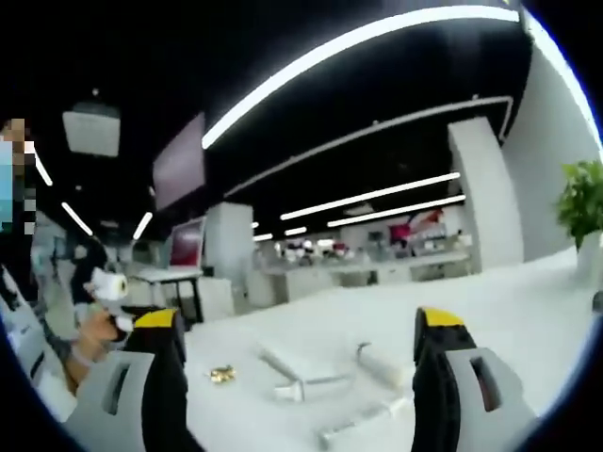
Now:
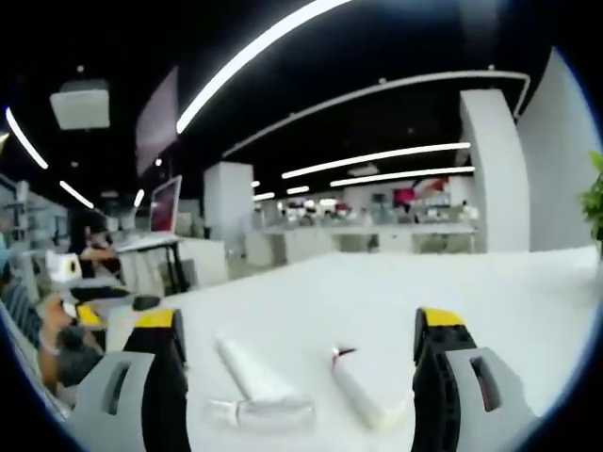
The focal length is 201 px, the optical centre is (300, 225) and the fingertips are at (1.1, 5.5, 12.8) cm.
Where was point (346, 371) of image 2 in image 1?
[369, 355]
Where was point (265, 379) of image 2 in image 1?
[306, 368]
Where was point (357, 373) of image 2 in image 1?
[377, 353]
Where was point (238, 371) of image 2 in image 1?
[283, 366]
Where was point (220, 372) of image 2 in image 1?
[267, 369]
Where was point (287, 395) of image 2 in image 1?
[326, 375]
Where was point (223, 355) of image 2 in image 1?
[267, 357]
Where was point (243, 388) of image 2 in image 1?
[290, 375]
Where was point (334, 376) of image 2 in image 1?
[359, 361]
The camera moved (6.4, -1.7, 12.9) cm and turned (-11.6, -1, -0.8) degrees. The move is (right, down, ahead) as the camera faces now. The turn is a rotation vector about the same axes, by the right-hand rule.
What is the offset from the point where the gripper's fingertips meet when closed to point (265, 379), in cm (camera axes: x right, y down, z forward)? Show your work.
In image 1: (306, 368)
Lens distortion: too large to triangulate
Estimated depth: about 21.6 cm
Right of the camera: about -4.9 cm
Down from the camera: about 21.6 cm
Offset = (right, down, depth) - fingertips = (-4.9, 21.6, 21.6) - (1.1, 5.5, 12.8) = (-6.0, 16.1, 8.8) cm
Is that point where the fingertips would close? no
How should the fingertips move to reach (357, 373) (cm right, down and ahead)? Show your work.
In image 1: (377, 353)
Lens distortion: large, but it has little effect on this depth
Corrected for the turn = (377, 353) rotated by (11.6, 1, 0.8) degrees = (372, 303)
Shift in y = 303 - 373 = -70 px
Pixels from centre = 303 - 225 = 78 px
Depth = (focal length * move down - pixels from centre * move ahead) / shift = (201 * (-1.7) - 78 * 12.9) / (-70) = (-341.7 - 1006.2) / (-70) = -1347.9 / (-70) = 19.3 cm
Right of the camera: about 7.2 cm
Down from the camera: about 18.5 cm
Offset = (right, down, depth) - fingertips = (7.2, 18.5, 19.3) - (1.1, 5.5, 12.8) = (6.1, 13.0, 6.5) cm
Is that point where the fingertips would close? no
